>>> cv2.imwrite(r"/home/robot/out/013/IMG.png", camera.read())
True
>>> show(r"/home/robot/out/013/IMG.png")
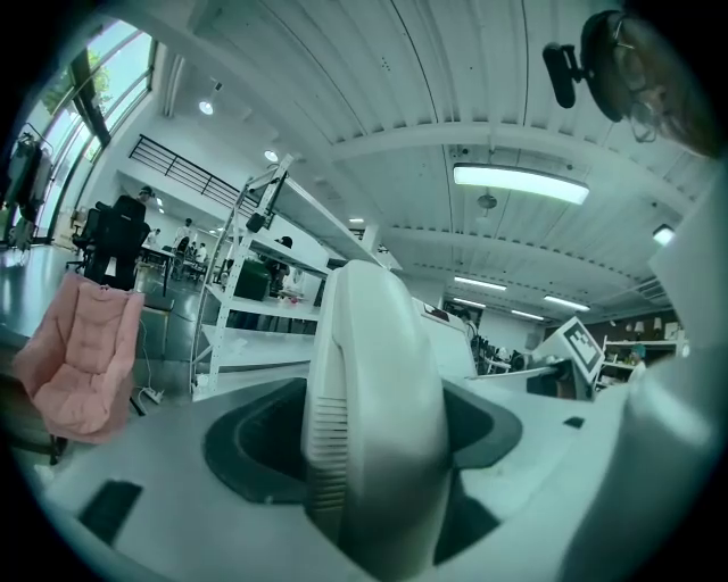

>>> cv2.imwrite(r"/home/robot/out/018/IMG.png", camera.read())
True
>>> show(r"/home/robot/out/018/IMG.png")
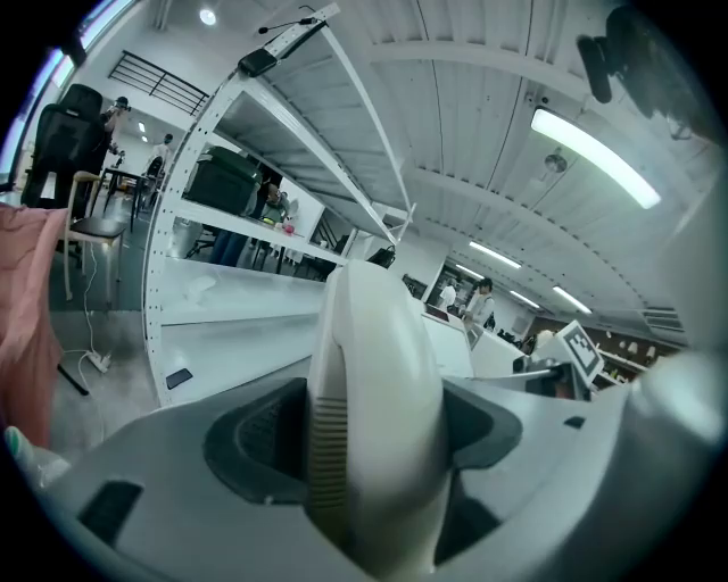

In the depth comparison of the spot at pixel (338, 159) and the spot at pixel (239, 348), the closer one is the spot at pixel (239, 348).
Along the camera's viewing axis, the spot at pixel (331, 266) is 2.8 meters out.
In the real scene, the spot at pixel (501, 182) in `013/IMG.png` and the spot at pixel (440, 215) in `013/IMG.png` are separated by 1.4 meters, point to point.
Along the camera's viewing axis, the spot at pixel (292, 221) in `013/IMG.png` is 1.7 meters out.
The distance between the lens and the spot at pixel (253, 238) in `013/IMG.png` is 0.9 meters.
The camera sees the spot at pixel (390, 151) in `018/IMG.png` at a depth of 1.0 meters.
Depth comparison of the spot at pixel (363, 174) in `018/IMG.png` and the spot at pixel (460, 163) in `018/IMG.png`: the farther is the spot at pixel (460, 163) in `018/IMG.png`.
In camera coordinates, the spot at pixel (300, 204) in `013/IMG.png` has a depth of 1.2 meters.
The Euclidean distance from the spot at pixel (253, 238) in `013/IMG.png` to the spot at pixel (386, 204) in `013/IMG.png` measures 2.3 meters.
